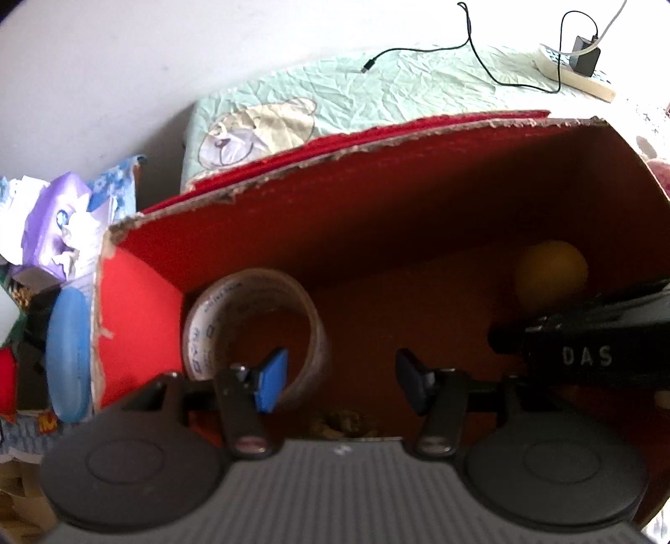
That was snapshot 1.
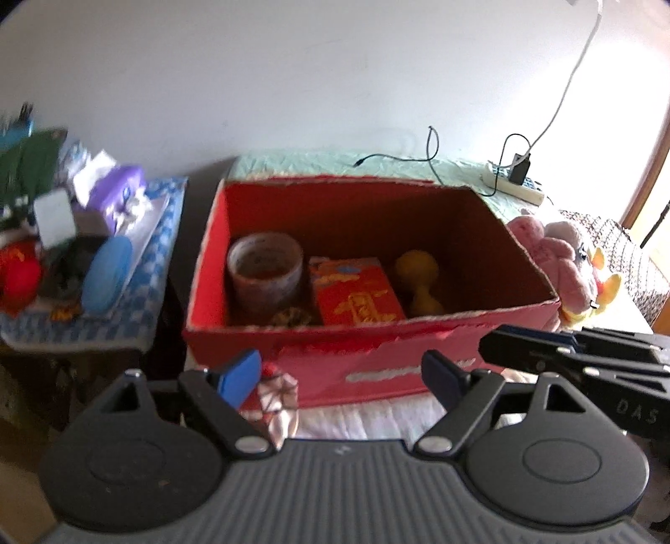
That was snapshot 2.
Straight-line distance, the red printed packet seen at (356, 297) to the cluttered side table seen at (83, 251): 47.6 cm.
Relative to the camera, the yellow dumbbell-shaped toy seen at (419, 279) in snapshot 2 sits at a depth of 35.2 cm.
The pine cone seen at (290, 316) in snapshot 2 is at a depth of 29.3 cm.
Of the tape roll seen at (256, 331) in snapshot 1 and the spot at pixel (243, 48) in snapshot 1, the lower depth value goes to the tape roll seen at (256, 331) in snapshot 1.
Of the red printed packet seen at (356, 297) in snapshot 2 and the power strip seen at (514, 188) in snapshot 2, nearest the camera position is the red printed packet.
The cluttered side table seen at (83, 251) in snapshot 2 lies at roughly 39.7 cm from the camera.
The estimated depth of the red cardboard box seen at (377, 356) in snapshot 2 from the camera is 21.5 cm.
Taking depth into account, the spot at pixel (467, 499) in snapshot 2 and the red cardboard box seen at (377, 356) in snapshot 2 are 17.6 cm apart.
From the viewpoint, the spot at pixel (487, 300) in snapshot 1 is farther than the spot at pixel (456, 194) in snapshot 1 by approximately 5.2 cm.
